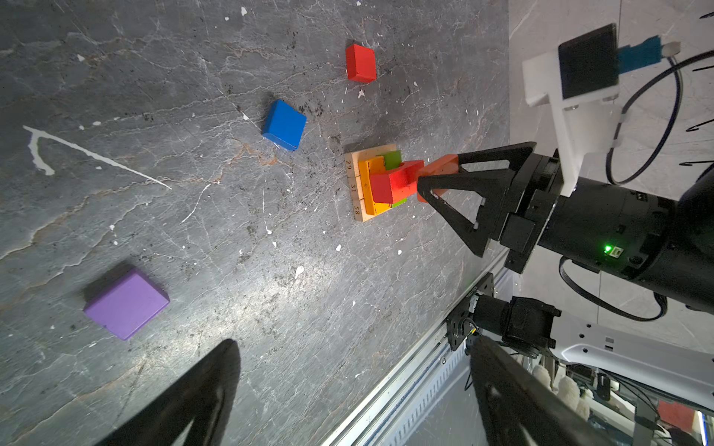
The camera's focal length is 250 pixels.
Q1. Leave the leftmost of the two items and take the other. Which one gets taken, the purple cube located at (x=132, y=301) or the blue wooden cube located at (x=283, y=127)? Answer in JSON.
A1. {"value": "the blue wooden cube"}

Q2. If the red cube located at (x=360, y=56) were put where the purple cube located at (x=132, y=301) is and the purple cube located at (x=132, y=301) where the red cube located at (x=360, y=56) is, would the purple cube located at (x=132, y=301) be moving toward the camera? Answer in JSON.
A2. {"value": "no"}

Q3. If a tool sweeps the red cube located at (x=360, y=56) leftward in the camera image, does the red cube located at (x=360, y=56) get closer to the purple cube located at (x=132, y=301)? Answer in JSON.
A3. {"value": "yes"}

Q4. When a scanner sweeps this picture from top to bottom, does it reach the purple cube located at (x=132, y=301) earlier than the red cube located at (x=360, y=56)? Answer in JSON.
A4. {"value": "no"}

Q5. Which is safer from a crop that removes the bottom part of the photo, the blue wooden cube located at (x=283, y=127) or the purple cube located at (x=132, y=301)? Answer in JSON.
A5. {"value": "the blue wooden cube"}

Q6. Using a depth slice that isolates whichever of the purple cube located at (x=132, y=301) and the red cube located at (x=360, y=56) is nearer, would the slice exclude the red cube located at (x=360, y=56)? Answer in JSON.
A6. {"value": "yes"}

